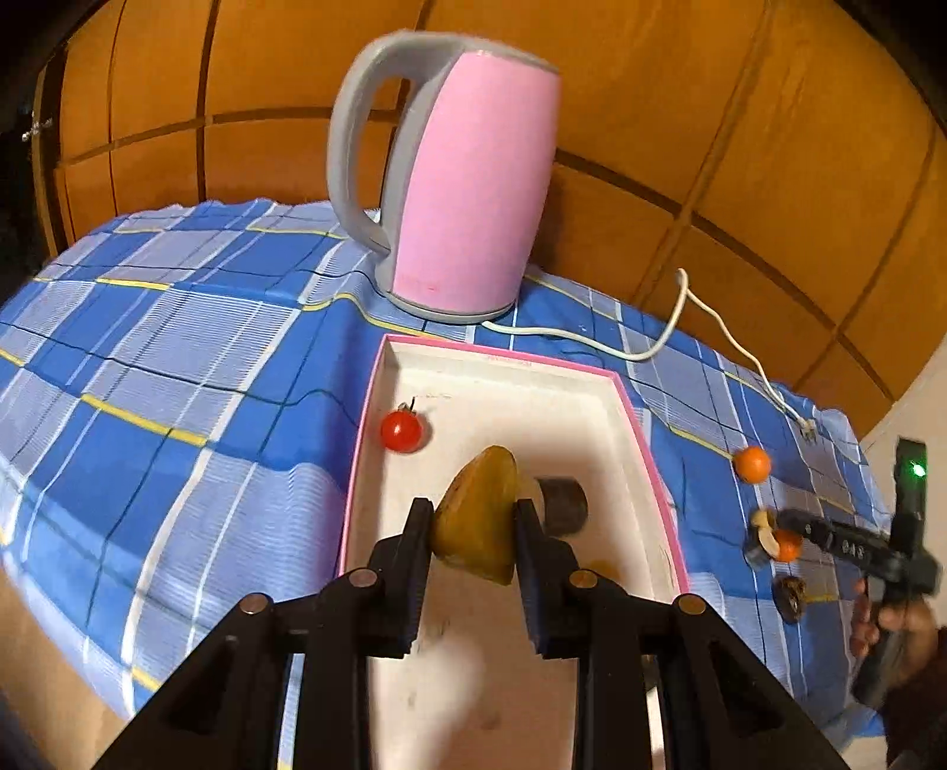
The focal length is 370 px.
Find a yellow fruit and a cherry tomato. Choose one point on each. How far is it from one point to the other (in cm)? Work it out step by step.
Yellow fruit: at (472, 531), depth ≈ 9.8 cm
Cherry tomato: at (402, 431), depth ≈ 20.6 cm
Gap in the image plane ≈ 4.5 cm
Depth gap = 20.6 - 9.8 = 10.8 cm
Straight-line distance = √(gap in the image plane² + depth gap²) = √(4.5² + 10.8²) = 11.7 cm
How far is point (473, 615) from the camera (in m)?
0.166
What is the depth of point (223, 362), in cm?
23.6
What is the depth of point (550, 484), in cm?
18.8
